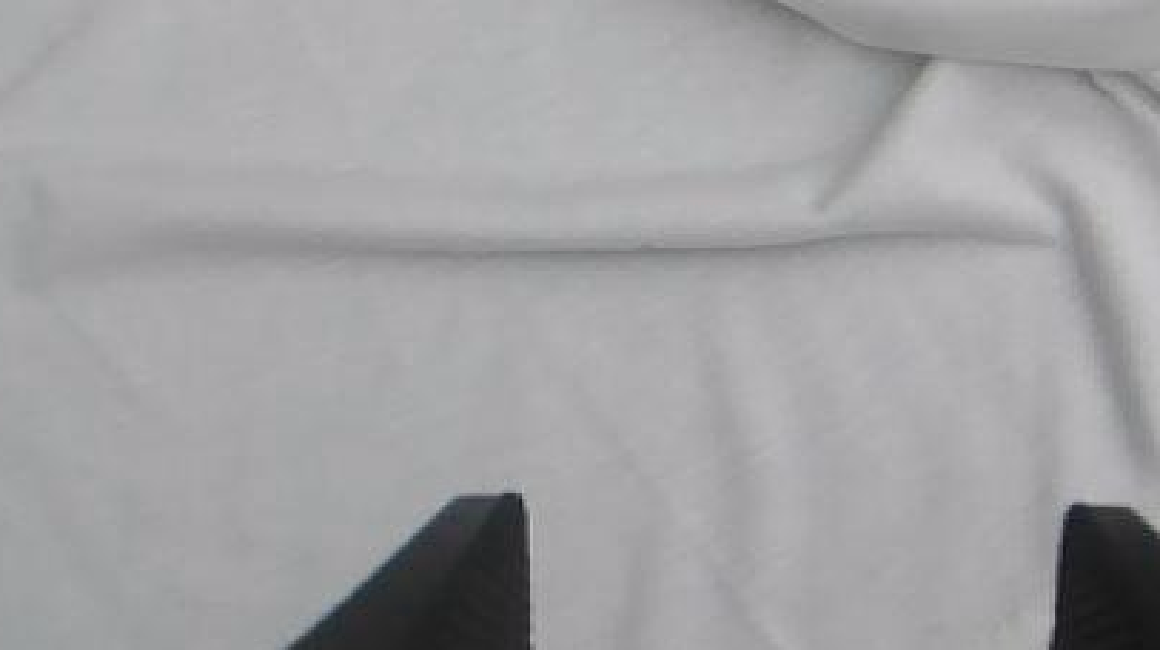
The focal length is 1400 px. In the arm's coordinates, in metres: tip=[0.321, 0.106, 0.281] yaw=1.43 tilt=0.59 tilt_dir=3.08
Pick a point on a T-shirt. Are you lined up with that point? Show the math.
T-shirt: at (611, 66)
Spot straight below the gripper: (819, 574)
Offset right in the image ~ -0.051 m
Offset up in the image ~ 0.116 m
Image right, in the arm's axes = (cos(yaw), sin(yaw)) = (cos(1.43), sin(1.43)) = (0.140, 0.990)
Image up, in the arm's axes = (-sin(yaw), cos(yaw)) = (-0.990, 0.140)
Move = offset right * image right + offset up * image up = -0.051 * (0.140, 0.990) + 0.116 * (-0.990, 0.140) = (-0.122, -0.034) m
Target = tip + move = (0.321, 0.106) + (-0.122, -0.034) = (0.199, 0.072) m
Distance to move = sqrt((-0.122)**2 + (-0.034)**2) = 0.127 m
Lined up (within 0.02 m)? 0.127 >= 0.02, so no
